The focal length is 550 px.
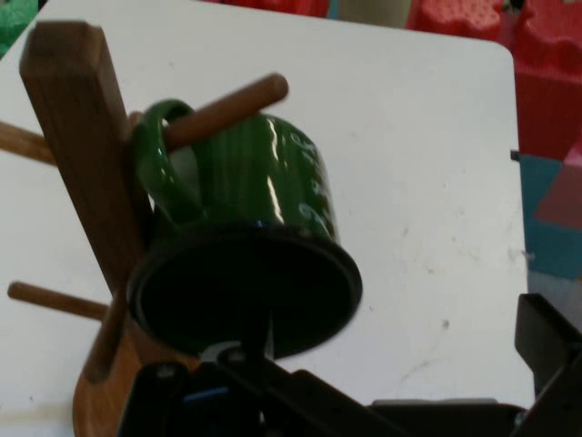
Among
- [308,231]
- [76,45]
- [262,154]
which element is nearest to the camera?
[76,45]

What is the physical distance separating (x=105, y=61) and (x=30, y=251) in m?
0.38

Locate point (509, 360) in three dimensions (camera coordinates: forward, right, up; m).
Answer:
(0.439, 0.172, -0.113)

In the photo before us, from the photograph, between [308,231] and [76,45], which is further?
[308,231]

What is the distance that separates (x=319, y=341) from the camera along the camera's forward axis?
0.24 m

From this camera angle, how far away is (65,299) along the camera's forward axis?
284mm

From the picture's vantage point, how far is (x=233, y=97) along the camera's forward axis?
0.18 m

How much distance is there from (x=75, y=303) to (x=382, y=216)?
0.31m

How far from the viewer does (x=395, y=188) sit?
54.4 centimetres

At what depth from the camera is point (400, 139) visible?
0.59 metres

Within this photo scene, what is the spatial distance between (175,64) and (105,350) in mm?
519

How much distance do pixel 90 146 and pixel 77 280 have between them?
33.4cm

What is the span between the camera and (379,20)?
4.972ft

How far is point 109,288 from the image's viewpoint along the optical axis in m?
0.24

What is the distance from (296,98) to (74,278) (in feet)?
1.00

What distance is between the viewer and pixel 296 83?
63.9 centimetres

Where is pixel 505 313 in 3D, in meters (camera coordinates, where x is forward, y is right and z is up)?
(0.464, 0.179, -0.080)

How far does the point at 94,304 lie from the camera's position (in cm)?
29.2

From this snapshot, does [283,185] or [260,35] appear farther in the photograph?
[260,35]

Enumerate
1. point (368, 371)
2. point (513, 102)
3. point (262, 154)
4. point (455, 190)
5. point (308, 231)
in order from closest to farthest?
point (308, 231) < point (262, 154) < point (368, 371) < point (455, 190) < point (513, 102)

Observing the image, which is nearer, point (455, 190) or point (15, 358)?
point (15, 358)

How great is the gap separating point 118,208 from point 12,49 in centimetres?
57.7

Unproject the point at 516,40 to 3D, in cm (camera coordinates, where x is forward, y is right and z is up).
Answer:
(80.9, 32.7, 25.9)
